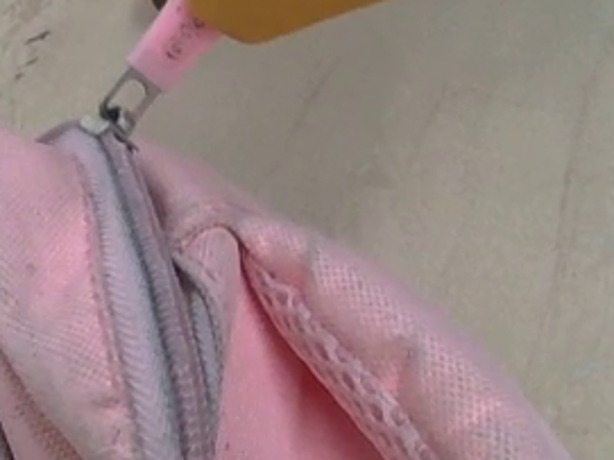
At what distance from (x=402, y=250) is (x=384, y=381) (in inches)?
6.84

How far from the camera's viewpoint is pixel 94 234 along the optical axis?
0.363 feet

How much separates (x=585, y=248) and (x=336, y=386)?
0.581ft

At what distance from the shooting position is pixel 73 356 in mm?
98

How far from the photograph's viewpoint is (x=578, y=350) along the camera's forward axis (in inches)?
9.95

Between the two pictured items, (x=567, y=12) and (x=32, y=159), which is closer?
(x=32, y=159)

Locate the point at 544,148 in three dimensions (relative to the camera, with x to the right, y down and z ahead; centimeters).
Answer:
(7.4, -2.6, 29.8)

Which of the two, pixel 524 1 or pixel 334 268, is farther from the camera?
pixel 524 1

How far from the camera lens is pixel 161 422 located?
0.091m

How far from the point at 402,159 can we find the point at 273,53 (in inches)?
3.13

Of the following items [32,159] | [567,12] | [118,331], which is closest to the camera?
[118,331]

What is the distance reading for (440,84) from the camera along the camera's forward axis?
12.75 inches

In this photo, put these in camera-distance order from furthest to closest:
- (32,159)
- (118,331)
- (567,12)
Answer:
(567,12)
(32,159)
(118,331)

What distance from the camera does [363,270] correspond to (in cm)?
11.8

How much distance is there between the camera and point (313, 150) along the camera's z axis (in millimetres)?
316

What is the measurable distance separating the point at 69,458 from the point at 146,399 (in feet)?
0.060

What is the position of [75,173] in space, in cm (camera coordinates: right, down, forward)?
(-3.2, -0.8, 12.1)

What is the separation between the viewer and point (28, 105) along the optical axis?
364 mm

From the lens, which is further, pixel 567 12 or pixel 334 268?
pixel 567 12

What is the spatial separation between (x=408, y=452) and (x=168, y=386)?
0.030 meters

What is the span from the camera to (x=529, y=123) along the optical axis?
0.305m

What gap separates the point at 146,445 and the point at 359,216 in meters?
0.210

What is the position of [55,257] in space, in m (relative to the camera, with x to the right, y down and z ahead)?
(-0.031, 0.003, 0.108)
